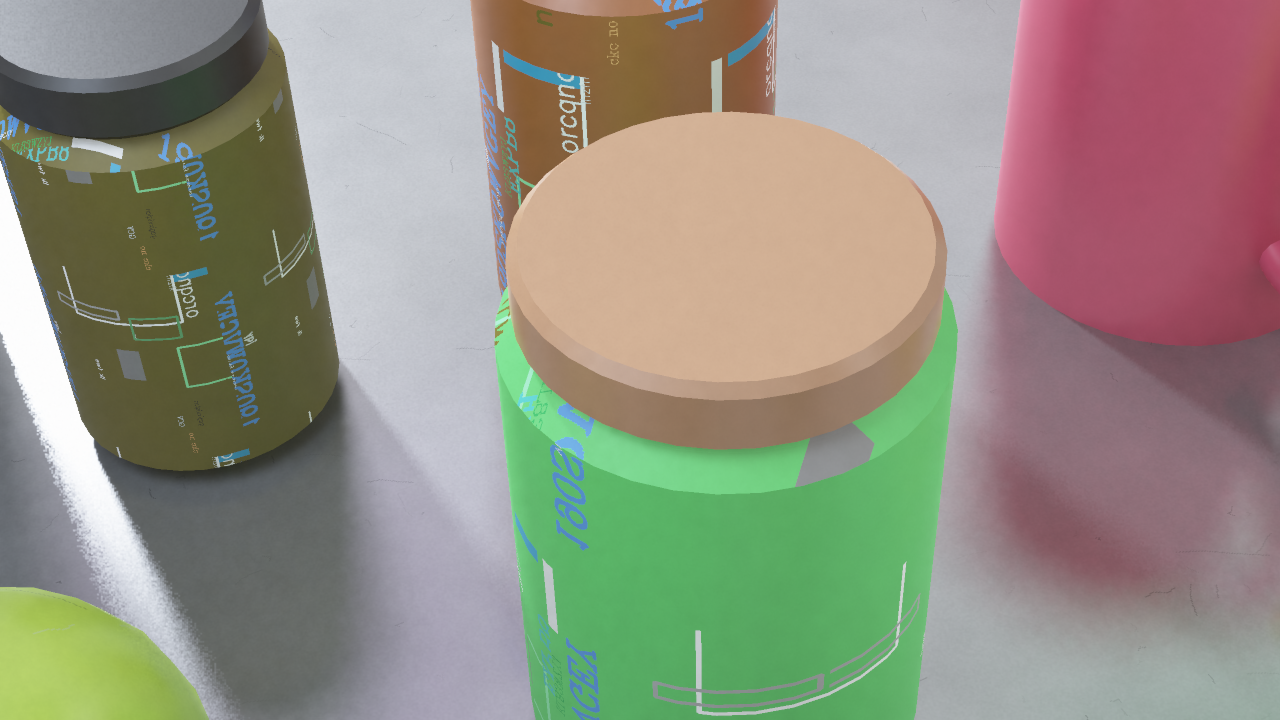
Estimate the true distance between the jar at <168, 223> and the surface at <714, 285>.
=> Straight-line distance, the jar at <168, 223> to the surface at <714, 285>: 5.7 inches.
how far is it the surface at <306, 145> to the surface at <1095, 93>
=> In the real scene, the surface at <306, 145> and the surface at <1095, 93> are separated by 8.9 inches, point to point.
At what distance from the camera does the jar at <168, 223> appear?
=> In this image, the depth of the jar at <168, 223> is roughly 16.4 inches.
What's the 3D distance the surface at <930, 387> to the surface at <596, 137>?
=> Taking depth into account, the surface at <930, 387> and the surface at <596, 137> are 5.3 inches apart.
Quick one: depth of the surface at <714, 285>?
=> By my estimate, the surface at <714, 285> is 12.8 inches from the camera.
